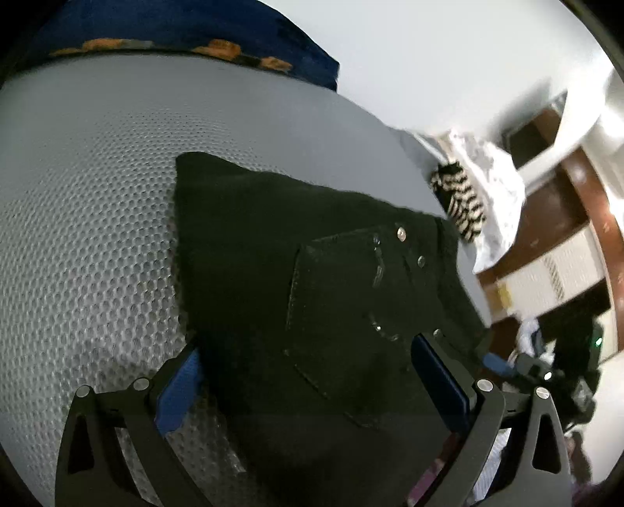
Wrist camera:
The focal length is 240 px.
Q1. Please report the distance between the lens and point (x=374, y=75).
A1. The photo places point (x=374, y=75) at a depth of 0.454 m.

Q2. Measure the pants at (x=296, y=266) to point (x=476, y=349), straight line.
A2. distance from the pants at (x=296, y=266) to point (x=476, y=349) is roughly 0.188 m

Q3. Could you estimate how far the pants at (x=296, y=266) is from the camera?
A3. In camera coordinates, the pants at (x=296, y=266) have a depth of 0.118 m.

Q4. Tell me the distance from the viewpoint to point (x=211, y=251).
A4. Point (x=211, y=251) sits 0.103 m from the camera.

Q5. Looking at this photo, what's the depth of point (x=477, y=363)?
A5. Point (x=477, y=363) has a depth from the camera of 0.173 m.

